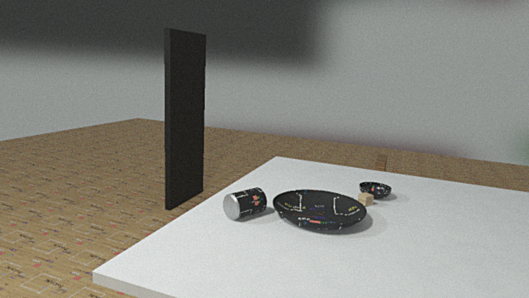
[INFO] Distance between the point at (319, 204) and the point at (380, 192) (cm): 21.3
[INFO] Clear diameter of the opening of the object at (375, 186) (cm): 10.6
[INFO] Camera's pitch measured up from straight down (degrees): 77
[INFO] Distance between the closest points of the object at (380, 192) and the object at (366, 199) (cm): 1.7
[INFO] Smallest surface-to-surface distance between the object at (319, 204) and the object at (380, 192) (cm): 10.6
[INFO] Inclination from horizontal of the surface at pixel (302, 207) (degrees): 2
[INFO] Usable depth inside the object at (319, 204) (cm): 3.4
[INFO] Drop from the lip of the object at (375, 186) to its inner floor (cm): 3.1
